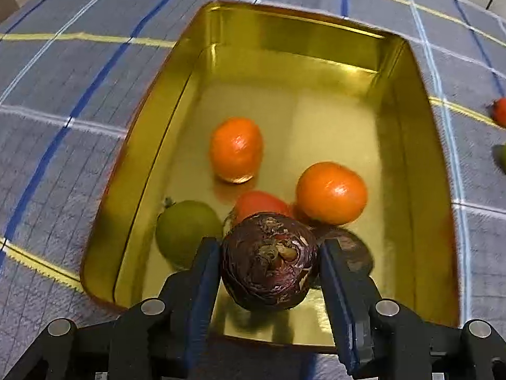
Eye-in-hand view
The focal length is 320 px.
If someone wrongly assumed the red tomato near (254, 201) and the dark brown wrinkled fruit near (268, 253) were equally far from the camera, would they overestimate or underestimate how big the dark brown wrinkled fruit near (268, 253) is compared with the red tomato near (254, 201)?
Overestimate.

If a plate must go to the right of both the green fruit near (184, 223) and the dark brown wrinkled fruit near (268, 253) in the image, which one must it go beside, the green fruit near (184, 223) or the dark brown wrinkled fruit near (268, 253)?
The dark brown wrinkled fruit.

In the camera view, does sliding the dark brown wrinkled fruit near (268, 253) toward the green fruit near (184, 223) mean moving it left or right?
Left.

